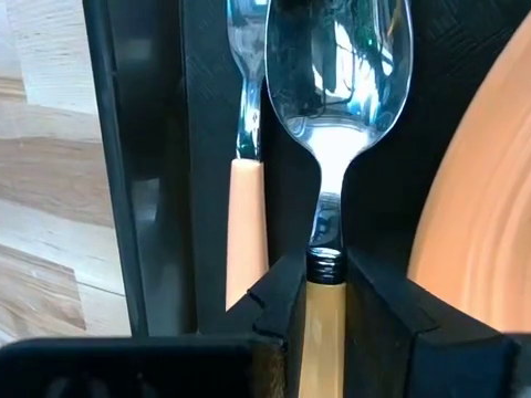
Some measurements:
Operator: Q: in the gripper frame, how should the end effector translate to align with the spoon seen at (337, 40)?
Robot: 0.1 cm to the right, 6.2 cm up
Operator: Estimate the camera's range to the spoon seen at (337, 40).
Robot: 9.2 cm
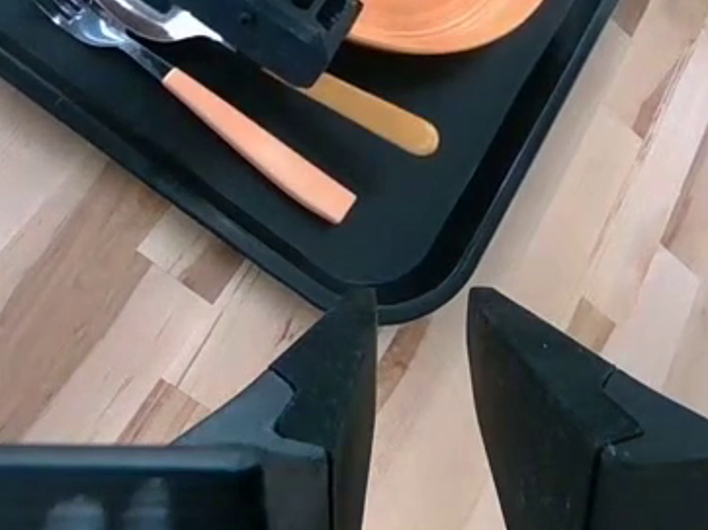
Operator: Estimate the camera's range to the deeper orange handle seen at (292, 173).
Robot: 31.9 cm
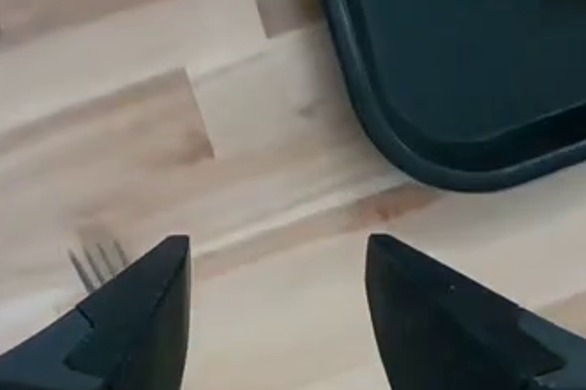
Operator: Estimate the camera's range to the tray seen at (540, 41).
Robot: 27.5 cm
